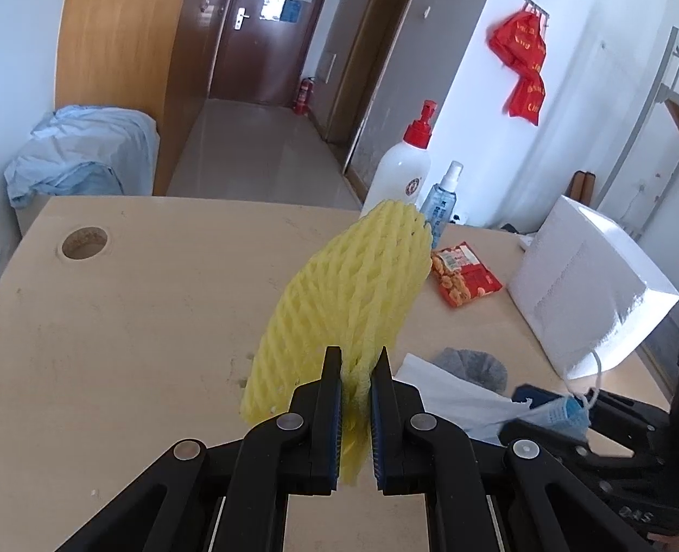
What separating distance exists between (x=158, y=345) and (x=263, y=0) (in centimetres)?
390.1

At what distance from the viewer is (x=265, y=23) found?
282.7 cm

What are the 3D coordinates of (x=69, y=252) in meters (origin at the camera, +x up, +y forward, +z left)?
(0.024, 0.275, 0.295)

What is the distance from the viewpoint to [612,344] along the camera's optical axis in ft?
0.95

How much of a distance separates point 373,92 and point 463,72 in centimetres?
90.2

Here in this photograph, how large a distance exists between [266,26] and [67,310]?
3855 mm

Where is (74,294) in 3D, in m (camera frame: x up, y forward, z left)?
(-0.019, 0.242, 0.250)

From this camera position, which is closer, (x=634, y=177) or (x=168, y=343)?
(x=168, y=343)

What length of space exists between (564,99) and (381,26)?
1.60 metres

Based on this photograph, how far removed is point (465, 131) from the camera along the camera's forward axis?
1538 mm

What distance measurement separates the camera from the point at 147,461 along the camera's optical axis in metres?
0.17

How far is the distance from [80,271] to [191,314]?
13.7 centimetres

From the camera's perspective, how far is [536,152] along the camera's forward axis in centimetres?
173.6

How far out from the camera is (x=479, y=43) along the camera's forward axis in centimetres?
119.8

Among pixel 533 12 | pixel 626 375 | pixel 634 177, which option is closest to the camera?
pixel 626 375

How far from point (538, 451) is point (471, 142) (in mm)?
1834

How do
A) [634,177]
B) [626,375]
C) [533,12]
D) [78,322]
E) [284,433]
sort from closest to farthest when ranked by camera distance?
1. [284,433]
2. [78,322]
3. [626,375]
4. [533,12]
5. [634,177]

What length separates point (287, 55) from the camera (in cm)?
317.3

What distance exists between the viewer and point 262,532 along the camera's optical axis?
46 mm

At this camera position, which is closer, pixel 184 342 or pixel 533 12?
pixel 184 342

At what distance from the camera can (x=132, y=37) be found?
90.9 cm

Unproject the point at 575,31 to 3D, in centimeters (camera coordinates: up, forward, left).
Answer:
(139.7, 115.1, -132.7)

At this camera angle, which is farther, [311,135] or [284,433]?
[311,135]
